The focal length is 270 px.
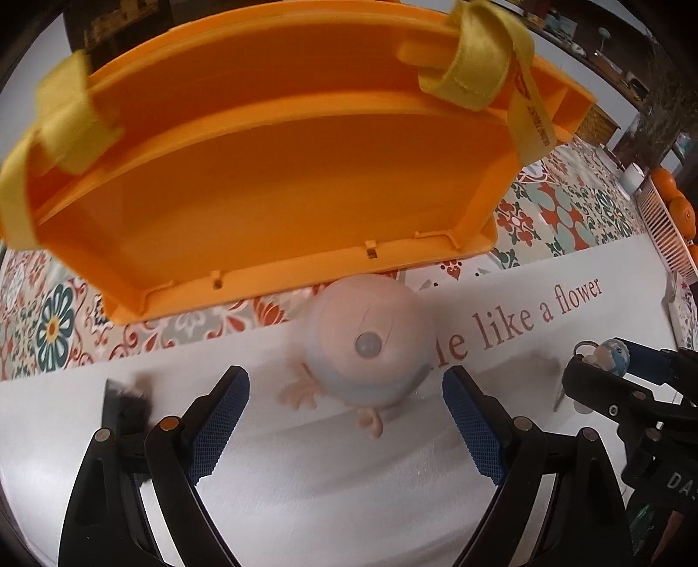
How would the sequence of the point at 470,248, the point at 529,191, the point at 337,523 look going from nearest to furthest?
the point at 337,523
the point at 470,248
the point at 529,191

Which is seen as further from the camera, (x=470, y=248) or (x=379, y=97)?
(x=470, y=248)

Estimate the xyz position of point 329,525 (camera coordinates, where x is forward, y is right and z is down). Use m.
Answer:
(0.111, -0.009, 0.130)

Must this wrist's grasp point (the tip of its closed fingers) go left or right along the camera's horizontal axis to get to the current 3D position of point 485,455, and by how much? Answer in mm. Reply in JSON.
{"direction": "right", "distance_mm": 45}

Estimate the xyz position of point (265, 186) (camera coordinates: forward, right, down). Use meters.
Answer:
(0.098, -0.032, -0.044)

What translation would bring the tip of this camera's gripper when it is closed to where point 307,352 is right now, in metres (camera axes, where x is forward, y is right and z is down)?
(-0.001, -0.019, -0.007)

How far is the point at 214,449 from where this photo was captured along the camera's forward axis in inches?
2.90

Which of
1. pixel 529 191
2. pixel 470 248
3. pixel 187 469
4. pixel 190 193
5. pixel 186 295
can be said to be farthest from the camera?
pixel 529 191

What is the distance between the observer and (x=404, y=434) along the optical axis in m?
0.135

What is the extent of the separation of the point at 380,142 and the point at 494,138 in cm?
5.3

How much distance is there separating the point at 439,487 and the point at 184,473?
13.8cm

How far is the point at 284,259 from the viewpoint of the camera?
6.09 inches

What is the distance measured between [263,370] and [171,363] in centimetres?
6.5

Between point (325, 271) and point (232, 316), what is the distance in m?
0.065

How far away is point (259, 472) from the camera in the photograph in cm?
12.2

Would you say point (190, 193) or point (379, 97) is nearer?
point (379, 97)

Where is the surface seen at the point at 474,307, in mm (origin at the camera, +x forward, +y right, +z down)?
(168, 88, 7)

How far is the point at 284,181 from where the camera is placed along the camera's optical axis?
9.8 centimetres

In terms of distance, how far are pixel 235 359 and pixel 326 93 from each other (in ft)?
0.468

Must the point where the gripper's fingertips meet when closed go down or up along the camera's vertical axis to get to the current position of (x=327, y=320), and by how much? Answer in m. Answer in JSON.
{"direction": "up", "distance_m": 0.023}

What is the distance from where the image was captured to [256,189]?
0.098 metres

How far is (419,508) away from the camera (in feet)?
0.381

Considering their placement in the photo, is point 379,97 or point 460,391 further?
point 460,391

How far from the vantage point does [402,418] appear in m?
0.139

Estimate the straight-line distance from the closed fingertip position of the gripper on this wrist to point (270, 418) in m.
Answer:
0.054

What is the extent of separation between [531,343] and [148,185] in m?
0.237

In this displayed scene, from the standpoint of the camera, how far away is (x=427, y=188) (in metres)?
0.122
